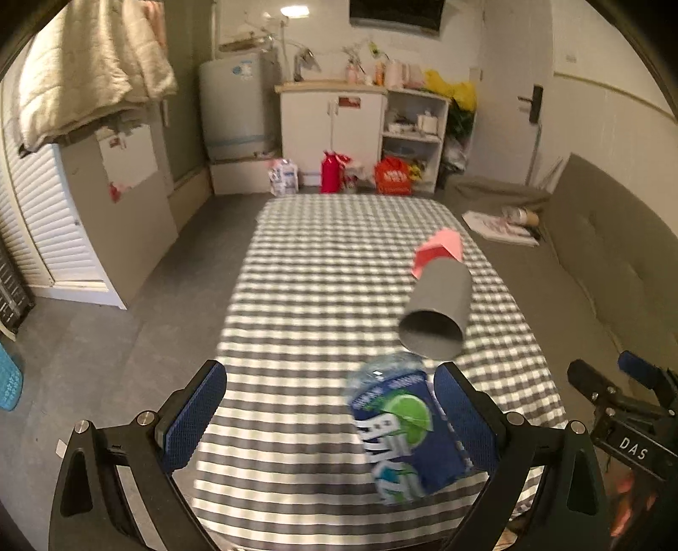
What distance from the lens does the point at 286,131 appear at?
5.192 ft

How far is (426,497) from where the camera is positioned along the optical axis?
154mm

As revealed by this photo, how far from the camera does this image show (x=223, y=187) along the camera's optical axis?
1766mm

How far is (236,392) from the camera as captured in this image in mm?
227

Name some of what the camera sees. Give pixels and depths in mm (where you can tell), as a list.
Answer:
- bench [322, 271]: 357 mm
- pink box [439, 250]: 297 mm
- cup [439, 316]
- plastic bottle [405, 428]: 147 mm

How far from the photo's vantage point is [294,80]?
1.549m

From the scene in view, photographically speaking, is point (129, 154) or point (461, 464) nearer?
point (461, 464)

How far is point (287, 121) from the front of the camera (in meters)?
1.531

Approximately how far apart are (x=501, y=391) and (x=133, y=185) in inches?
56.47

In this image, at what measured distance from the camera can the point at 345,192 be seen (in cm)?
163.8

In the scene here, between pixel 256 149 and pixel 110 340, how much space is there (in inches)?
58.65

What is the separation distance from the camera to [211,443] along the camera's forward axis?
187mm

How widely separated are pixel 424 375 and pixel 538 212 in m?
1.235

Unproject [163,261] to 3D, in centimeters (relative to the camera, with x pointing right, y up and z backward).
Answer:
(-88.9, 15.1, -119.4)

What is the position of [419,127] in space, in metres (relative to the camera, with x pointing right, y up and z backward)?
(0.694, 1.253, -1.643)

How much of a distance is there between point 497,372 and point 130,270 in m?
1.344

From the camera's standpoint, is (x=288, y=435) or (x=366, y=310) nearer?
(x=288, y=435)

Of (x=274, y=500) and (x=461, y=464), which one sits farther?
(x=274, y=500)
